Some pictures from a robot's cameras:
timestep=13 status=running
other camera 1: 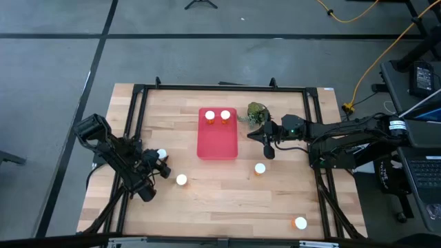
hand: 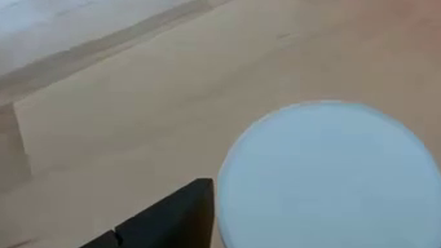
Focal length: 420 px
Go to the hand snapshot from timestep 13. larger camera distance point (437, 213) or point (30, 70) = point (30, 70)
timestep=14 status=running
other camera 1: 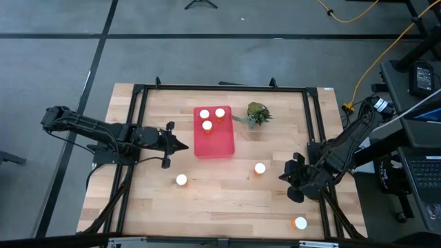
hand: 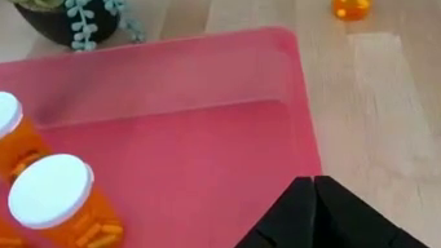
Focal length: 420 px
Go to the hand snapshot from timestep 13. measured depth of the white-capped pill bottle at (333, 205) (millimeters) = 86
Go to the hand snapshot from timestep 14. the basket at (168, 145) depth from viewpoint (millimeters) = 339
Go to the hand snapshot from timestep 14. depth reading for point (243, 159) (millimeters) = 315
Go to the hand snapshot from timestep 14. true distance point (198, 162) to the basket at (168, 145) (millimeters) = 32
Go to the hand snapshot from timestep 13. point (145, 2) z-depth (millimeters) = 236
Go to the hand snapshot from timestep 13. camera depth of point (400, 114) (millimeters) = 178
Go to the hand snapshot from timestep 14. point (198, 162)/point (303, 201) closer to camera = point (303, 201)
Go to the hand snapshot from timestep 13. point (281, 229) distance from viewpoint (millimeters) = 86
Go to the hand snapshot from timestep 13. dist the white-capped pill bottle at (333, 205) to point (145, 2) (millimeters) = 183
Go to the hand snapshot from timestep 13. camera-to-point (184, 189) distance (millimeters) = 99
